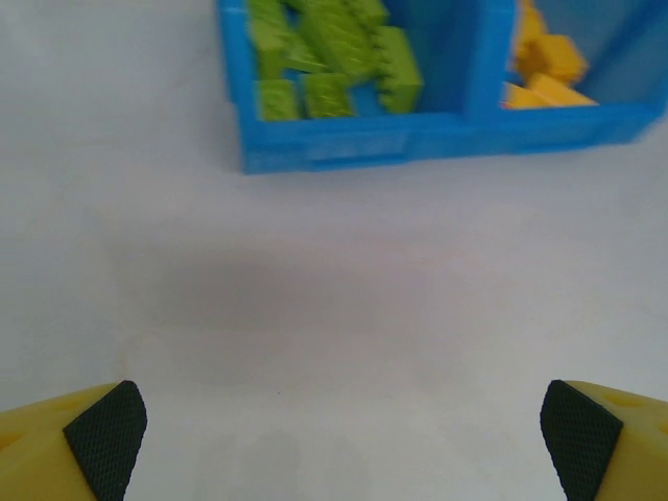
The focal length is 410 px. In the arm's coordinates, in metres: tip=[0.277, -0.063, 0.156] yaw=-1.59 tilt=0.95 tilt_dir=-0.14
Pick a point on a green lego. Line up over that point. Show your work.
Green lego: pixel (400, 78)
Going straight down, the gripper lands at: (298, 442)
Error right in the picture ≈ 0.064 m
Error up in the picture ≈ 0.239 m
Picture right, in the arm's axes = (cos(yaw), sin(yaw)) = (cos(-1.59), sin(-1.59)) = (-0.019, -1.000)
Picture up, in the arm's axes = (-sin(yaw), cos(yaw)) = (1.000, -0.019)
Move = error right × picture right + error up × picture up = 0.064 × (-0.019, -1.000) + 0.239 × (1.000, -0.019) = (0.238, -0.069) m
Target = tip + move = (0.277, -0.063) + (0.238, -0.069) = (0.515, -0.132) m
Length of the move = √(0.238² + (-0.069)²) = 0.248 m
Lined up already (within 0.02 m)? 0.248 ≥ 0.02, so no
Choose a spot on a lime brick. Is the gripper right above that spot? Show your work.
Lime brick: pixel (277, 94)
Going straight down, the gripper lands at: (298, 442)
Error right in the picture ≈ -0.024 m
Error up in the picture ≈ 0.230 m
Picture right, in the arm's axes = (cos(yaw), sin(yaw)) = (cos(-1.59), sin(-1.59)) = (-0.019, -1.000)
Picture up, in the arm's axes = (-sin(yaw), cos(yaw)) = (1.000, -0.019)
Move = error right × picture right + error up × picture up = -0.024 × (-0.019, -1.000) + 0.230 × (1.000, -0.019) = (0.230, 0.020) m
Target = tip + move = (0.277, -0.063) + (0.230, 0.020) = (0.507, -0.043) m
Length of the move = √(0.230² + 0.020²) = 0.231 m
Lined up (within 0.02 m)? 0.231 ≥ 0.02, so no
